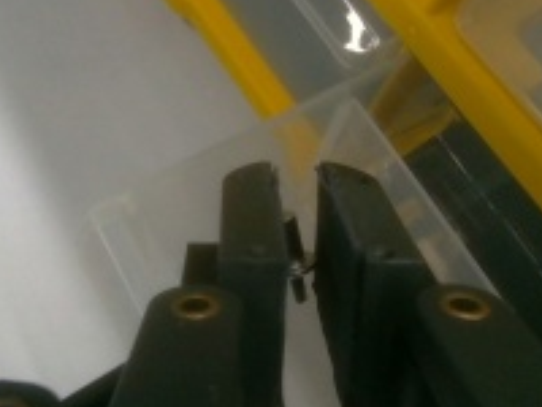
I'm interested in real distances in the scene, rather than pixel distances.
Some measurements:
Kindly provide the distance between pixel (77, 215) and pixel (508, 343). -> About 0.199 metres.
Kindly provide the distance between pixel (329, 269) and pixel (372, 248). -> About 0.013 metres.
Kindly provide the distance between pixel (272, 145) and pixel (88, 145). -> About 0.128 metres.
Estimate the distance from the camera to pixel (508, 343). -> About 0.065 metres.
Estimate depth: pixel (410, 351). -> About 0.075 metres.
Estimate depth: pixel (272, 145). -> About 0.145 metres.
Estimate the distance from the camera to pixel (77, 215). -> About 0.235 metres.
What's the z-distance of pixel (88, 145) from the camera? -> About 0.247 metres.
